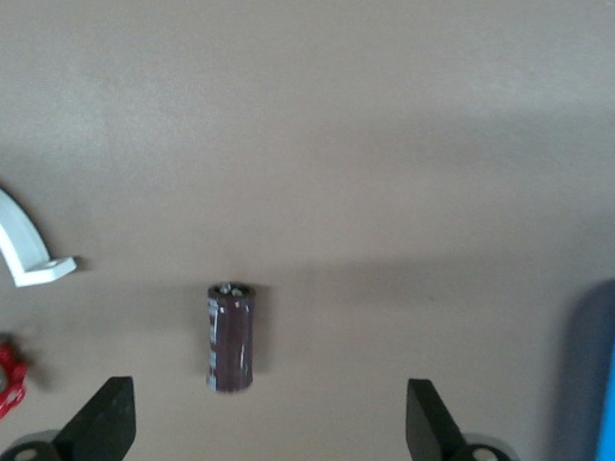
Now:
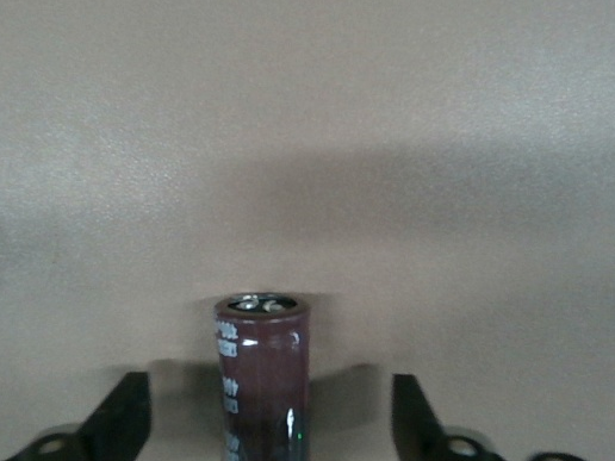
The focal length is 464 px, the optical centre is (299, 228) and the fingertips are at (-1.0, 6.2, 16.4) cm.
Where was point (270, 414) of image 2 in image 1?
[231, 344]
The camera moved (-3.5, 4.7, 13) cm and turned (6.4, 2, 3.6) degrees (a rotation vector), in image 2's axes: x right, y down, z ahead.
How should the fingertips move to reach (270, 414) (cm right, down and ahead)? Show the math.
Match in image 1: (231, 344)
Lens distortion: small
Corrected for the turn = (231, 344) rotated by (-6.4, -2, -3.6) degrees = (221, 407)
Parallax in x = 221 - 270 = -49 px
Pixels from centre = 221 - 299 = -78 px
Depth = (focal length × move right - pixels from centre × move ahead) / parallax = (464 × (-3.5) - (-78) × 13) / (-49) = (-1624 - (-1014)) / (-49) = -610 / (-49) = 12.4 cm
Right of the camera = (x - centre x) × depth / focal length = (270 - 299) × 12.4 / 464 = -0.8 cm
Down from the camera = (y - centre y) × depth / focal length = (414 - 228) × 12.4 / 464 = 5.0 cm
Offset = (right, down, depth) - fingertips = (-0.8, 5.0, 12.4) - (-1.0, 6.2, 16.4) = (0.2, -1.2, -4.0) cm
Would closing now pinch that exact spot? maybe
